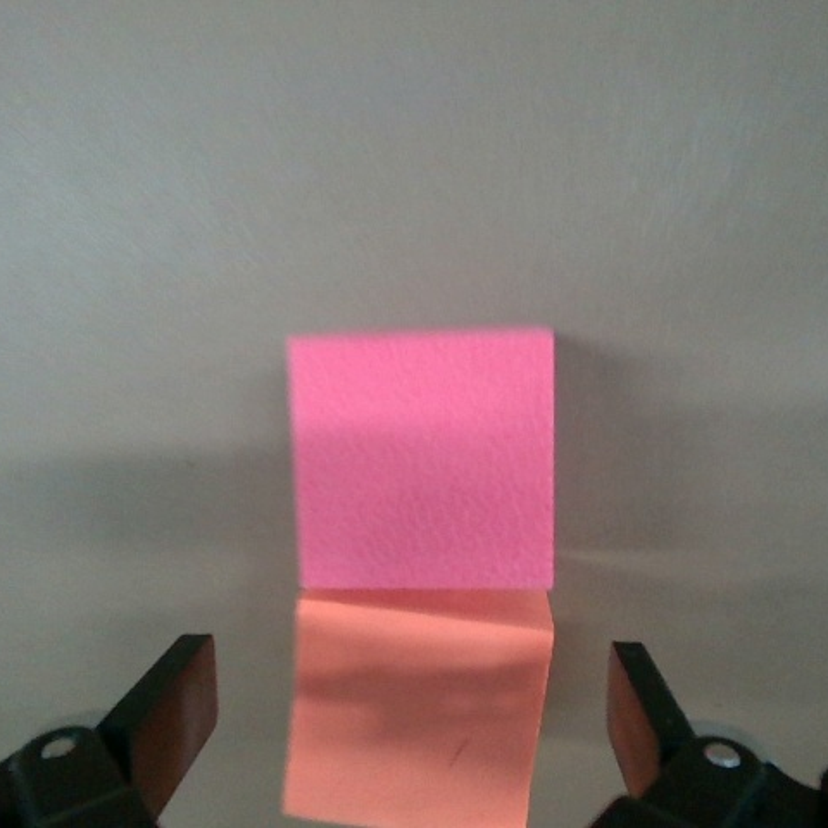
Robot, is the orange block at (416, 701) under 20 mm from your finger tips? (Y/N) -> Y.
